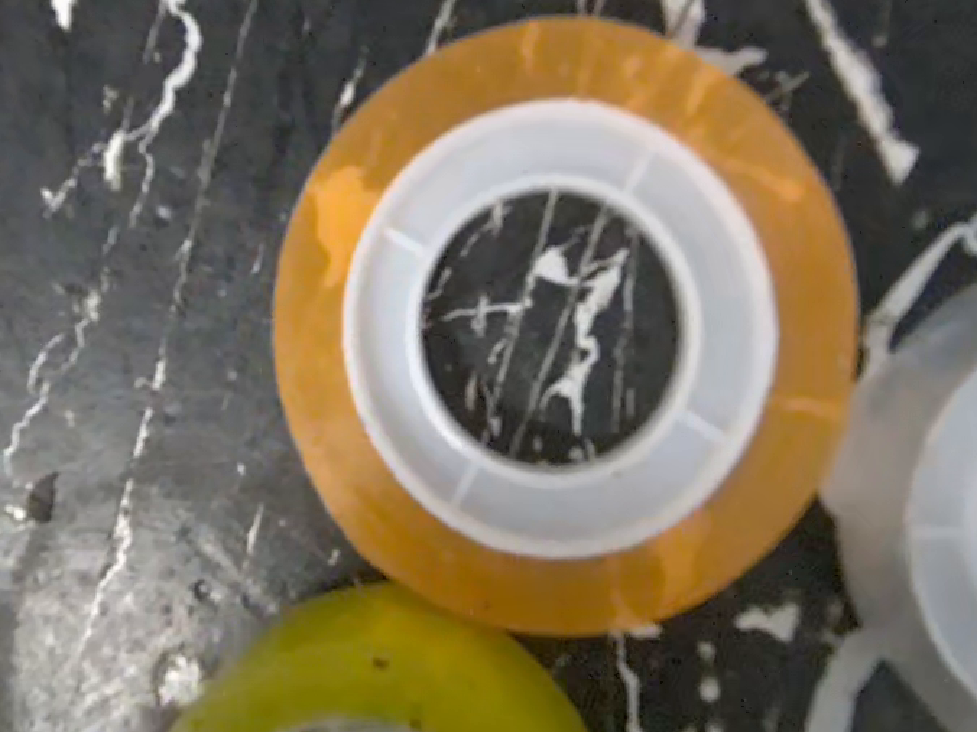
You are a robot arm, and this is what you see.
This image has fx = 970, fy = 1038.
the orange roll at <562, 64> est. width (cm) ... 5.4
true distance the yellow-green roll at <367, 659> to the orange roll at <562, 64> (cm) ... 5.4
